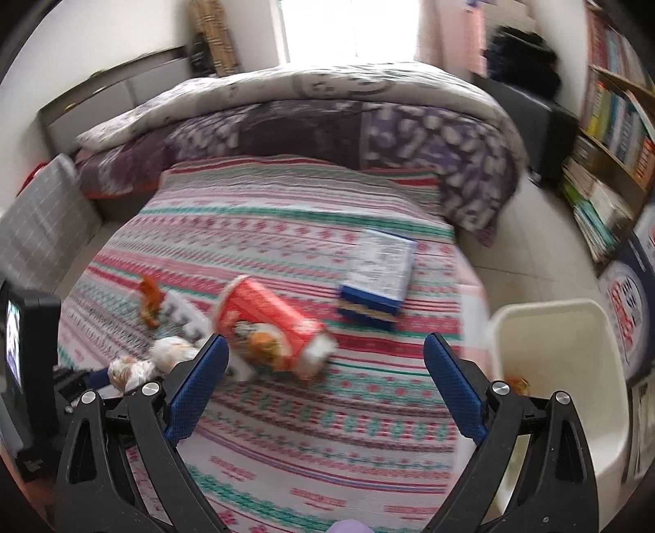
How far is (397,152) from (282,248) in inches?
10.53

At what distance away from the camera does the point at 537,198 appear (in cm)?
75.2

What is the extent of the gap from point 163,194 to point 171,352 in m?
0.41

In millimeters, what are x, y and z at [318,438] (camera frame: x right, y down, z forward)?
(-7, 129, 160)

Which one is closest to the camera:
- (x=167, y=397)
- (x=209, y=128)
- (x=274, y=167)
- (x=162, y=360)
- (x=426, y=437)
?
(x=167, y=397)

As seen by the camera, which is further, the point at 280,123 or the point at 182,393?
the point at 280,123

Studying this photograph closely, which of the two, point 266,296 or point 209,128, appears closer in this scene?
point 266,296

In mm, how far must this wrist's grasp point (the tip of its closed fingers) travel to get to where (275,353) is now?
61

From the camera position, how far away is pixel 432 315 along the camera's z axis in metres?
0.22

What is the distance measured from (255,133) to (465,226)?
1.418 ft

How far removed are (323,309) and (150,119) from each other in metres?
0.91

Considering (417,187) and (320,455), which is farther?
(417,187)

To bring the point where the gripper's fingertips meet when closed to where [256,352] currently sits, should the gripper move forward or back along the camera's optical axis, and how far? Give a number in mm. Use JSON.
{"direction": "forward", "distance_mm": 47}

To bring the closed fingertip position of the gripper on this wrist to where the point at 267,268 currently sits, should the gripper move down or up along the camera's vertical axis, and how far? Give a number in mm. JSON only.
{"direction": "up", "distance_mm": 36}

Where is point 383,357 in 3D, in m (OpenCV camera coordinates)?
(0.046, 0.074, 0.198)

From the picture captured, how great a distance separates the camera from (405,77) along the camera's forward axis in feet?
1.33

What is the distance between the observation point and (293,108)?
42.9 centimetres

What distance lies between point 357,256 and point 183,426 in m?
0.21

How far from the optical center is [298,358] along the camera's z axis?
167 mm

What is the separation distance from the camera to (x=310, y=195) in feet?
1.16

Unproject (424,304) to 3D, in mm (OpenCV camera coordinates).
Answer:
(92, 35, 226)

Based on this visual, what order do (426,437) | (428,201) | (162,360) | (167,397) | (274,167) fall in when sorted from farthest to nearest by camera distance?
(274,167), (428,201), (162,360), (426,437), (167,397)

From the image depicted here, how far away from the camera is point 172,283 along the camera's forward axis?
0.28 m

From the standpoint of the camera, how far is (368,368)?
193 millimetres

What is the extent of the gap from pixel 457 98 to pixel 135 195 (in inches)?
39.72

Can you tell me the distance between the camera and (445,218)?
16.11 inches

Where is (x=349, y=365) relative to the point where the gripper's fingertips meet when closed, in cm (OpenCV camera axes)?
(1.7, 4.3, 6.8)
